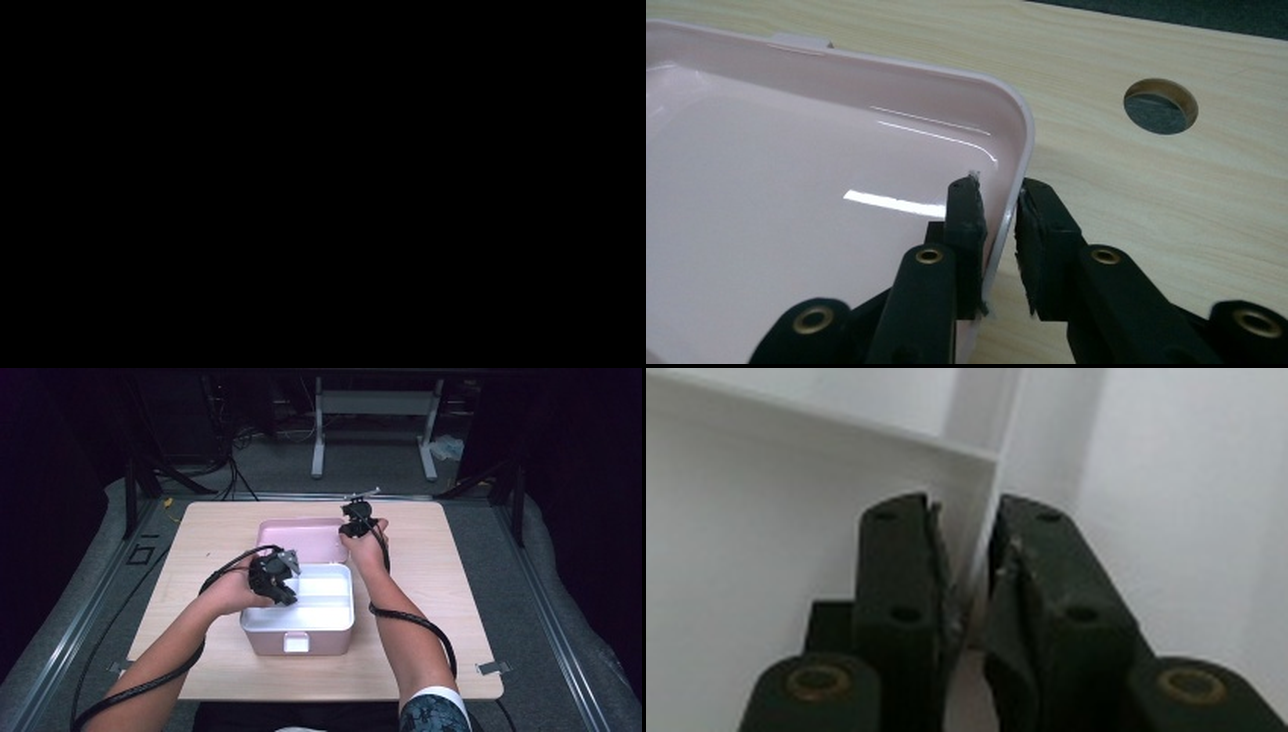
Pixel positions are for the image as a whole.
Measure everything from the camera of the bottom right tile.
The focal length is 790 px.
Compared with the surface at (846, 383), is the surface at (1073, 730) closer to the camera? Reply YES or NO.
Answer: YES
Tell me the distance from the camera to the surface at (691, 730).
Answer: Around 11.1 centimeters
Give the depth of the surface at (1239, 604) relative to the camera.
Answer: Around 11.8 centimeters
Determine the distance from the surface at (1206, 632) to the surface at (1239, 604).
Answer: Around 0.6 centimeters
